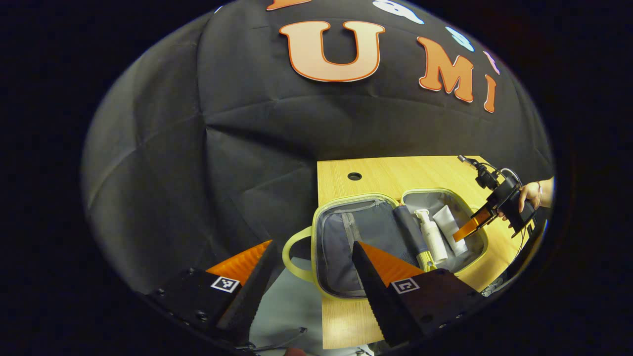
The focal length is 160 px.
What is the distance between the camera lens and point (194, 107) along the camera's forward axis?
0.40m

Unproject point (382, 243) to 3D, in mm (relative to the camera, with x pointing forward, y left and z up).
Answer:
(323, -157, -166)

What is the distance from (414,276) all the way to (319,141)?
625mm

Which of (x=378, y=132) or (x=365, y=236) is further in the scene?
(x=378, y=132)

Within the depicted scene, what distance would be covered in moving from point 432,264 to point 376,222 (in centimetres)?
20.0

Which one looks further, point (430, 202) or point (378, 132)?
point (378, 132)

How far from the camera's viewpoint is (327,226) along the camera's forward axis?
391 millimetres

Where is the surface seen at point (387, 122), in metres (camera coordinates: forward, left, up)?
(0.560, -0.294, 0.272)

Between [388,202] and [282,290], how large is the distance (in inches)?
37.99

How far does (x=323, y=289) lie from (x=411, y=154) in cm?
77.5

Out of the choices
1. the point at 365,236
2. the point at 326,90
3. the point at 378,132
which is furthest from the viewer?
the point at 378,132

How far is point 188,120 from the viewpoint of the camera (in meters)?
0.38

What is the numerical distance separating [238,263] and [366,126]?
2.094 feet

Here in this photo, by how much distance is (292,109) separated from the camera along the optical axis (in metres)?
0.51

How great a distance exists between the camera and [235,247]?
0.65m

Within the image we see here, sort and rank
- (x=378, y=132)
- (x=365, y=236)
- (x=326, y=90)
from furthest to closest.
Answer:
(x=378, y=132), (x=326, y=90), (x=365, y=236)

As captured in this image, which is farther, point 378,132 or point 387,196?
point 378,132

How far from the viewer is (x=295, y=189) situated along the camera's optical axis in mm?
751

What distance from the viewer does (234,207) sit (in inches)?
24.99

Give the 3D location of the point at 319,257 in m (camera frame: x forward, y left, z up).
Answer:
(0.296, -0.009, -0.183)

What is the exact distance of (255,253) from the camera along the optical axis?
0.12 metres

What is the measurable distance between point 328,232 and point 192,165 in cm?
50.8

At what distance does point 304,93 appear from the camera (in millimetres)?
466
